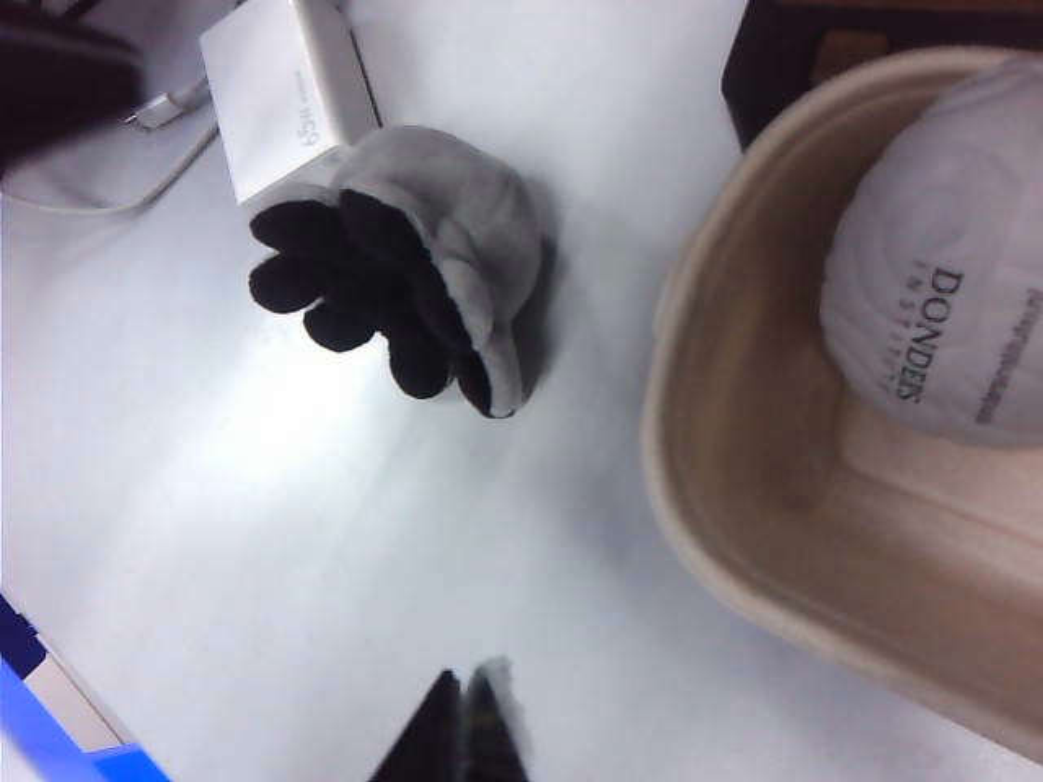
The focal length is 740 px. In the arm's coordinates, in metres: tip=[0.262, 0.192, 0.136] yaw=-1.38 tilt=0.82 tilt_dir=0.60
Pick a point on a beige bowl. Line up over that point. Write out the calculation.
Beige bowl: pixel (882, 544)
Where the gripper would land: (668, 605)
Error right in the image: about 0.052 m
Error up in the image: about 0.017 m
Image right, in the arm's axes = (cos(yaw), sin(yaw)) = (cos(-1.38), sin(-1.38)) = (0.190, -0.982)
Image up, in the arm's axes = (-sin(yaw), cos(yaw)) = (0.982, 0.190)
Move = error right * image right + error up * image up = 0.052 * (0.190, -0.982) + 0.017 * (0.982, 0.190) = (0.027, -0.048) m
Target = tip + move = (0.262, 0.192) + (0.027, -0.048) = (0.289, 0.144) m
Distance to move = sqrt(0.027^2 + (-0.048)^2) = 0.055 m
Lined up to begin with (within 0.02 m)? 0.055 >= 0.02, so no
